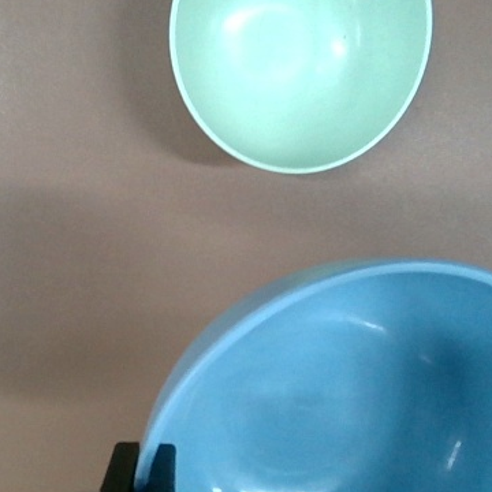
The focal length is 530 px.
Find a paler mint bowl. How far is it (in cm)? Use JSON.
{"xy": [298, 55], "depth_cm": 31.3}
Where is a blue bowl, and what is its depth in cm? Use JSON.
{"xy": [376, 436], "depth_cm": 19.5}
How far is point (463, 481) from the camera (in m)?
0.18
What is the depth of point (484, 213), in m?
0.36
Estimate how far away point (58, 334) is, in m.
0.35
